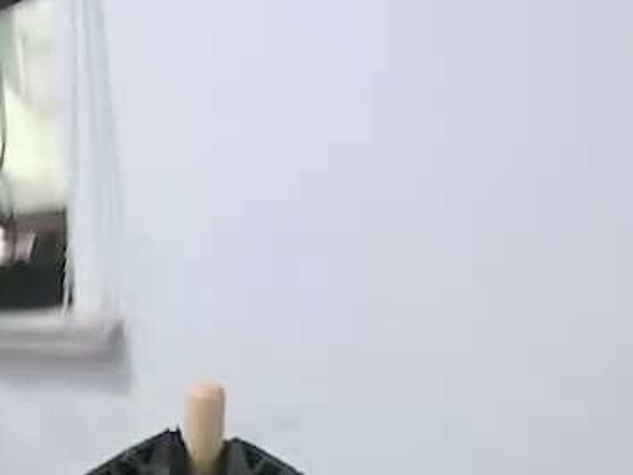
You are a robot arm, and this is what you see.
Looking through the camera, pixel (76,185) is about 71.3 cm away.
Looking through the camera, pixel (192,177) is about 64.5 cm away.
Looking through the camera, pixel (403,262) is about 54.9 cm away.
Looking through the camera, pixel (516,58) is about 50.0 cm away.
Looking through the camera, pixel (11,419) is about 78.1 cm away.
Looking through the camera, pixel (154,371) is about 67.5 cm away.
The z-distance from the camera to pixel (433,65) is 52.9 cm.
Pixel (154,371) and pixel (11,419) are 20.7 cm apart.
